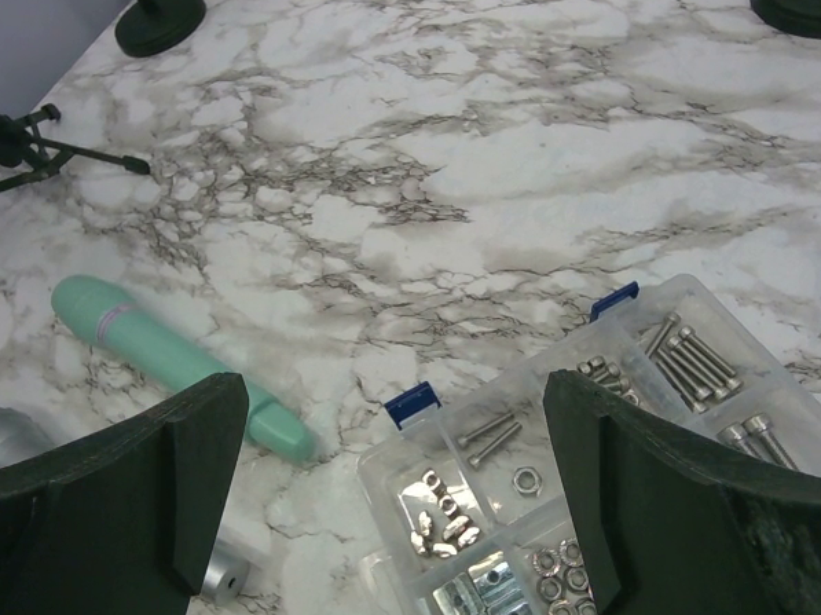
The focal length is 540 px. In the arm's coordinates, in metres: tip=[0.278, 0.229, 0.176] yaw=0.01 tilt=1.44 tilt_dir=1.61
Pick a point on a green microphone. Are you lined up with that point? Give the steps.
Green microphone: at (96, 308)
Going straight down, the gripper lands at: (481, 511)
Offset right in the image: about -0.248 m
Offset up in the image: about 0.138 m
Image right, in the arm's axes = (cos(yaw), sin(yaw)) = (cos(0.01), sin(0.01)) = (1.000, 0.010)
Image up, in the arm's axes = (-sin(yaw), cos(yaw)) = (-0.010, 1.000)
Move = offset right * image right + offset up * image up = -0.248 * (1.000, 0.010) + 0.138 * (-0.010, 1.000) = (-0.249, 0.136) m
New position = tip + move = (0.278, 0.229) + (-0.249, 0.136) = (0.029, 0.365) m
Distance to move = sqrt((-0.249)^2 + 0.136^2) = 0.284 m
Lined up (within 0.02 m)? 0.284 >= 0.02, so no
